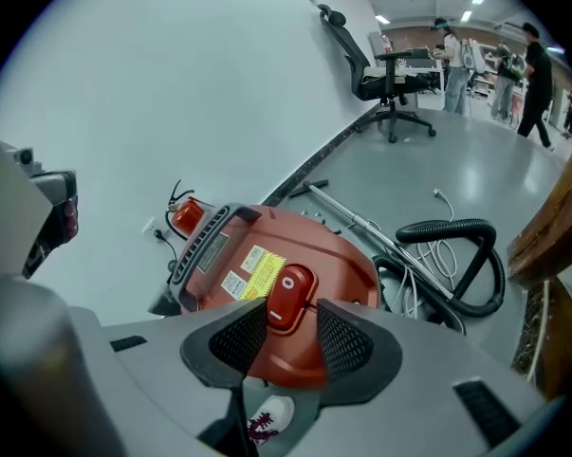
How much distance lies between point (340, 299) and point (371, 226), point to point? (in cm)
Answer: about 47.0 cm
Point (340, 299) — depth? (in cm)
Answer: about 11.3 cm
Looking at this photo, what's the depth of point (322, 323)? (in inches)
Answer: about 3.7 in
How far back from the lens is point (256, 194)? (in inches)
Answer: about 31.8 in
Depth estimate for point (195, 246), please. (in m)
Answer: about 0.142 m
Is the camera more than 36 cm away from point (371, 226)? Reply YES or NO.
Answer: YES
